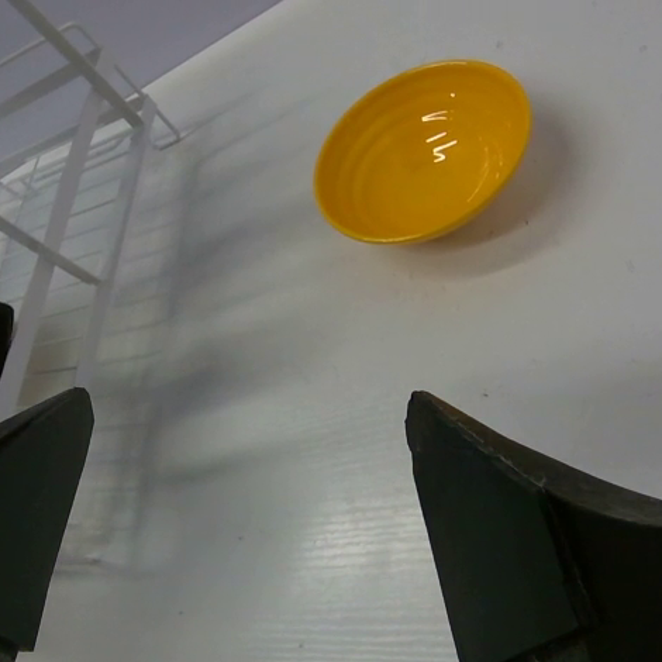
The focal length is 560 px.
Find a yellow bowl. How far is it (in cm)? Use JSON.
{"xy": [424, 151], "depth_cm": 35.6}
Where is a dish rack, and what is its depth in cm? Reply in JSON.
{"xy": [35, 250], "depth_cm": 37.1}
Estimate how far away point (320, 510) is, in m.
0.317
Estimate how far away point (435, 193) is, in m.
0.347
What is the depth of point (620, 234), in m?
0.291
